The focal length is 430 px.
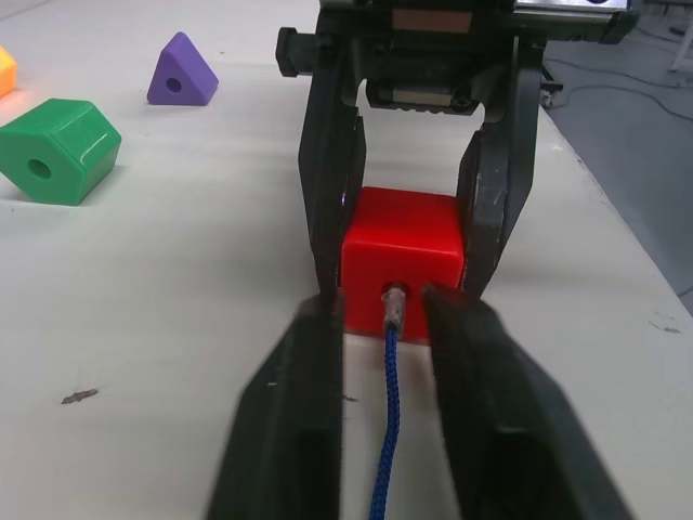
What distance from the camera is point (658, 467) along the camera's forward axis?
3.73 inches

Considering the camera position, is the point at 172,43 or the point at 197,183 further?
the point at 172,43

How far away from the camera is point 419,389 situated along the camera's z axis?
106mm

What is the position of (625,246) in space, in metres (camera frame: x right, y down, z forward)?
(0.101, -0.004, 0.152)

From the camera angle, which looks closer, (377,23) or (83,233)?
(377,23)

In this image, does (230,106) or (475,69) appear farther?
(230,106)

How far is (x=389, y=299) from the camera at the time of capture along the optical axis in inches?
4.17

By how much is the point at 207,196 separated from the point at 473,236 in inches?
4.18

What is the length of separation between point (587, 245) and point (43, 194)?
0.198 m

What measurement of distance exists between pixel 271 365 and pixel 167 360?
49 millimetres

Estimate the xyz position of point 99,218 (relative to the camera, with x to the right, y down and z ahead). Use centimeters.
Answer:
(-8.9, -1.5, 15.3)

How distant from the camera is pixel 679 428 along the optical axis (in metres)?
0.102

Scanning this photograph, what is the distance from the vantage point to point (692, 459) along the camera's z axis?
96mm

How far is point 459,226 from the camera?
0.110 m

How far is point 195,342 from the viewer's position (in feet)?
0.373

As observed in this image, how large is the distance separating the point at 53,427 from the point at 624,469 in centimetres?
12.9

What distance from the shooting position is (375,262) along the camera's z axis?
105mm
